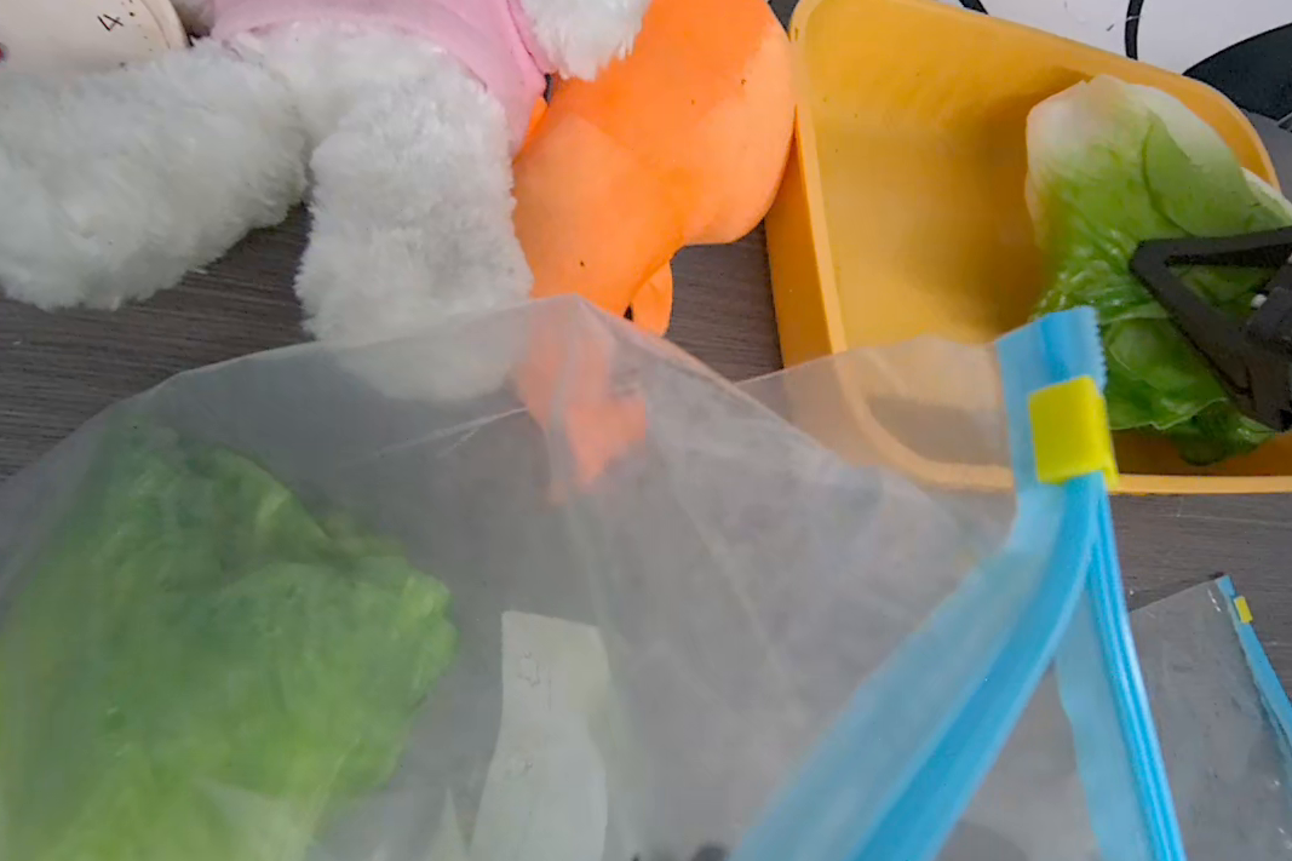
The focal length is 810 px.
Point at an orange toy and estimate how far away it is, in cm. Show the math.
Position in the image: (658, 147)
Endpoints: (554, 90), (768, 209)
Apparent size = √((768 − 554)² + (209 − 90)²) = 245 px
Actual size ≈ 10.4 cm
Distance from the camera = focal length × actual size ÷ apparent size = 810 × 10.4 ÷ 245 = 34.4 cm
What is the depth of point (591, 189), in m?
0.32
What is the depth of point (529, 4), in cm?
29.2
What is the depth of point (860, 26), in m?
0.42
